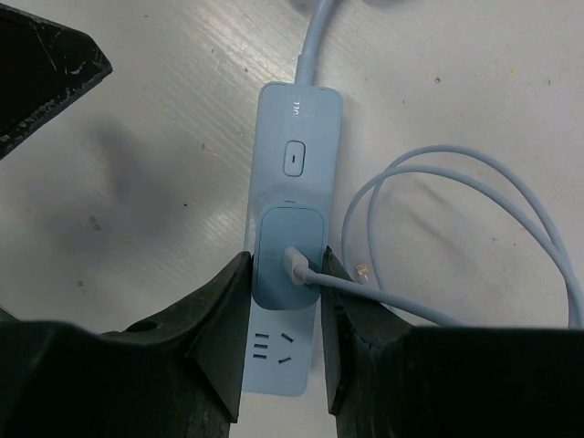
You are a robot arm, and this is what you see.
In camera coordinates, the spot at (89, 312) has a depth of 22.8 centimeters.
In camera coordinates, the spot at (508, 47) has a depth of 20.3 centimeters.
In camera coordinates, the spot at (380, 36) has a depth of 20.3 centimeters.
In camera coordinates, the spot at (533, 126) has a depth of 20.9 centimeters.
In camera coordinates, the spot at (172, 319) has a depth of 7.6 centimeters.
